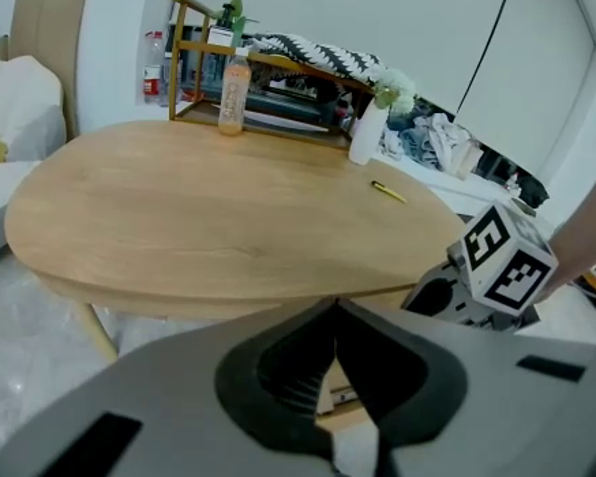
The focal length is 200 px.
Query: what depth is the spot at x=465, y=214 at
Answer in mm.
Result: 1387 mm
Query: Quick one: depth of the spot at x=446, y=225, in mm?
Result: 428 mm
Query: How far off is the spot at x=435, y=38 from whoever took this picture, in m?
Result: 0.635 m
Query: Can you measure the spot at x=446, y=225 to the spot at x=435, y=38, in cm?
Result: 112.2 cm
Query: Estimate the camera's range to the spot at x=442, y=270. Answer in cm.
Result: 23.3 cm
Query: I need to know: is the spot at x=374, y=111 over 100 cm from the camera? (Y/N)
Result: N
